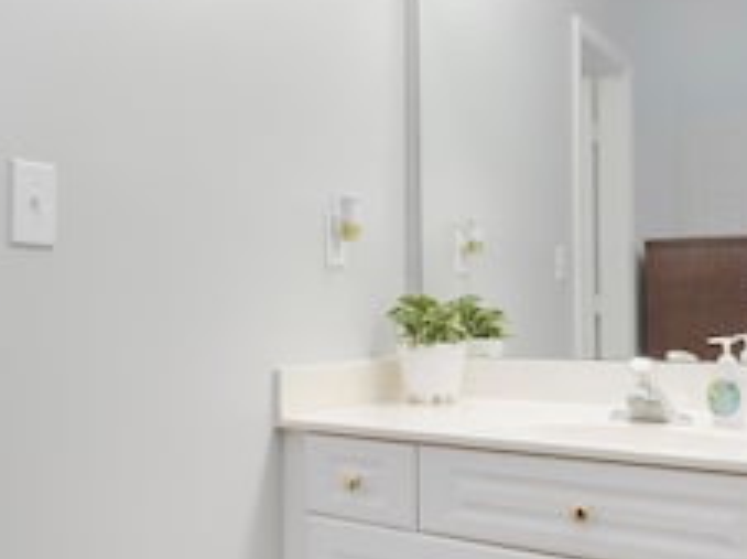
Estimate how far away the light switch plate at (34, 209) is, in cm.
125.7
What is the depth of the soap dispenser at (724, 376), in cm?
163.8
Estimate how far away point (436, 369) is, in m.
1.900
